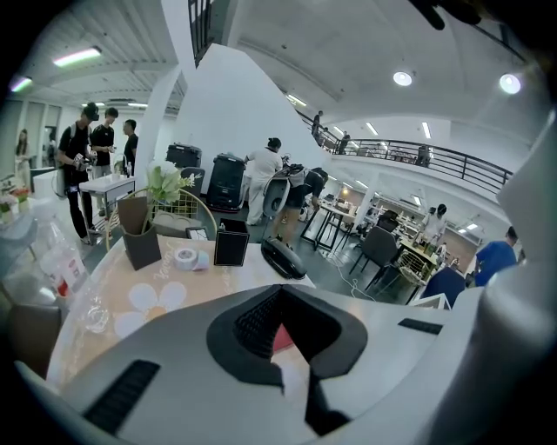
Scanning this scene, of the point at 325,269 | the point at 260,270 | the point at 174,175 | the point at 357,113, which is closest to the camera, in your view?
the point at 174,175

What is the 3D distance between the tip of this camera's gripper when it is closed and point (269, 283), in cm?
26.9

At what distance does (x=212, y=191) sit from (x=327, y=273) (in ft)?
7.395

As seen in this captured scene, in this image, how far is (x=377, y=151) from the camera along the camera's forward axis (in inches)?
150.08

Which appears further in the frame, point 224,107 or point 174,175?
point 224,107

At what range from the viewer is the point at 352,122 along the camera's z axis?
407.2 centimetres

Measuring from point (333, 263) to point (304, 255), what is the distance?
1.683 ft

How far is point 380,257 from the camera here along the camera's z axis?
129.9cm

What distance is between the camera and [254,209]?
2.151 m

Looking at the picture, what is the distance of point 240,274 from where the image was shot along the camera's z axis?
1.142 ft

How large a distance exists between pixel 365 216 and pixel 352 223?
2.141 meters

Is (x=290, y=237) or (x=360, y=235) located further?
(x=360, y=235)

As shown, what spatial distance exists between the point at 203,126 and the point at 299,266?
2.908 metres

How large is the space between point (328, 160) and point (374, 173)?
189.4 centimetres

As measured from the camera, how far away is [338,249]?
250.4cm

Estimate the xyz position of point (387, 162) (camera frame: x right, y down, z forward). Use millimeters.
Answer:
(3529, -1939, 3345)

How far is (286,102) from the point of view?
2553 millimetres

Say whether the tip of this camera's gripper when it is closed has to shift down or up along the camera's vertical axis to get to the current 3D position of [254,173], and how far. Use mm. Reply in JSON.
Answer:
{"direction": "up", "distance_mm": 797}

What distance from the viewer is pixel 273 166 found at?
1888 mm

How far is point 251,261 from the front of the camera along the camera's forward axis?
16.35 inches

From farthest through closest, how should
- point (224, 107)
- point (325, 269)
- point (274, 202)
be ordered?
1. point (224, 107)
2. point (325, 269)
3. point (274, 202)

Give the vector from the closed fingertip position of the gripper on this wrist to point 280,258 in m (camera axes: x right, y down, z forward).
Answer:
(-0.004, 0.071, 0.318)

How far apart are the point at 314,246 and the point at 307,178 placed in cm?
124.1

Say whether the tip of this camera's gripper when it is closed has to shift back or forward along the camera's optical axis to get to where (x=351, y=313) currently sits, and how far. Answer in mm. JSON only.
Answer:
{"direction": "back", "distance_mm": 57}

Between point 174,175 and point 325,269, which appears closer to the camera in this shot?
point 174,175

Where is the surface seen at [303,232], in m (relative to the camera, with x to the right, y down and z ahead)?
(0.445, 0.209, 2.411)

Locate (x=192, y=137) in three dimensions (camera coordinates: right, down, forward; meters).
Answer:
(-1.620, -1.569, 1.946)
